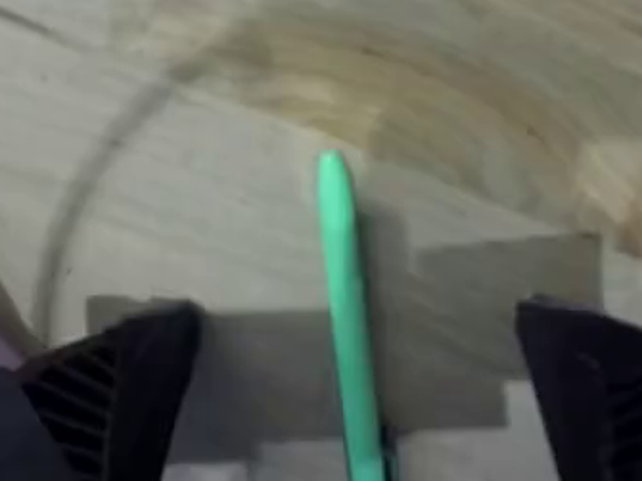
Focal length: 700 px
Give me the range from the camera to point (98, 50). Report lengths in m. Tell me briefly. Measured from the camera, point (98, 50) is 0.195 m away.
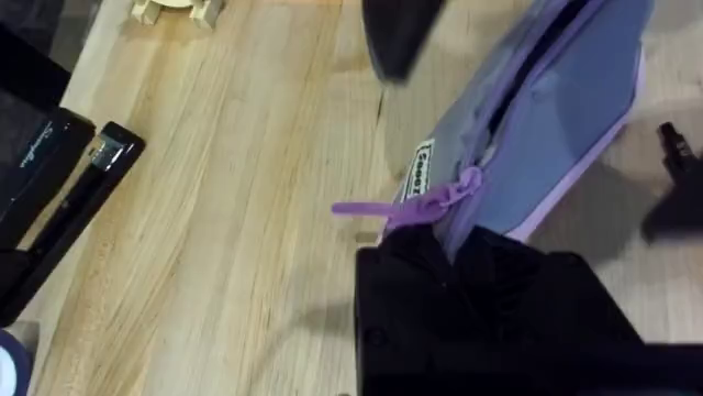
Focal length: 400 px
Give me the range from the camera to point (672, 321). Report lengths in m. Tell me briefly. Measured from the camera, point (672, 321) is 0.224 m away.
